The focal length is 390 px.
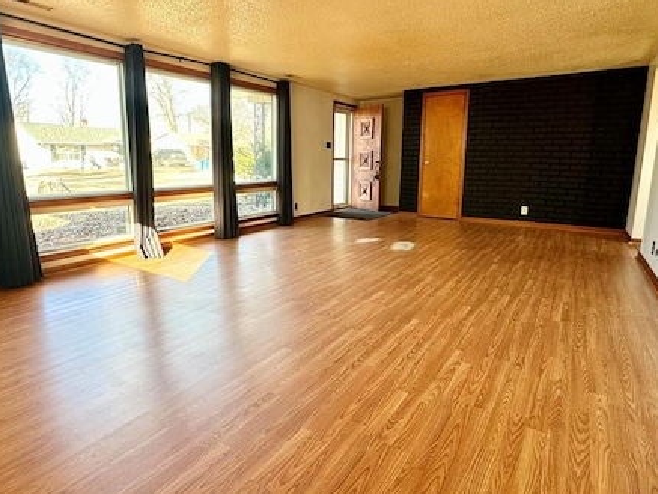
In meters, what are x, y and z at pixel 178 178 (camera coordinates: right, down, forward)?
(-1.97, -0.90, 4.94)

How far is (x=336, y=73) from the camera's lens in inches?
223

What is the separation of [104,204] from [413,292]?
3341 millimetres

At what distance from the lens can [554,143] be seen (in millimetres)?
6327

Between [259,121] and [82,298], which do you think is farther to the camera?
[259,121]

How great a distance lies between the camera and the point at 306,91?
688 cm

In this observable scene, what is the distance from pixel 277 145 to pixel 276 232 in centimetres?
147

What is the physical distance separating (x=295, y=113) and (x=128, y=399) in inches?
225

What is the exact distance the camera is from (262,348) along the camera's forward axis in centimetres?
238

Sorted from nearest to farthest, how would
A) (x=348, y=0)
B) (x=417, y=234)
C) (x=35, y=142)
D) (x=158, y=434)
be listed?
1. (x=158, y=434)
2. (x=348, y=0)
3. (x=35, y=142)
4. (x=417, y=234)

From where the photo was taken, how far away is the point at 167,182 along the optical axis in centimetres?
483

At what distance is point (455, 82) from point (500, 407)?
5977 mm

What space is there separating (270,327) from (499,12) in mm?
3212

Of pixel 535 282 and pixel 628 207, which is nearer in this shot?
pixel 535 282

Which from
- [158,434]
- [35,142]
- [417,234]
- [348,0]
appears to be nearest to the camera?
[158,434]

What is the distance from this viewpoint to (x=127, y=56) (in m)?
3.99

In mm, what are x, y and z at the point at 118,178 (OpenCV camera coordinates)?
(-2408, -789, 4292)

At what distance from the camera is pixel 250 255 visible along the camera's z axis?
4569 millimetres

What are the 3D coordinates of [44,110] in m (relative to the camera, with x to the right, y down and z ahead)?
(-2.77, -1.33, 3.58)

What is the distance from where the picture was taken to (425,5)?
3.13 m

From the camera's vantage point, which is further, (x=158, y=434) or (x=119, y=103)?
(x=119, y=103)

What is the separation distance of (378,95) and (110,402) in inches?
294

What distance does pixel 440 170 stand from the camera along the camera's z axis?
7260mm
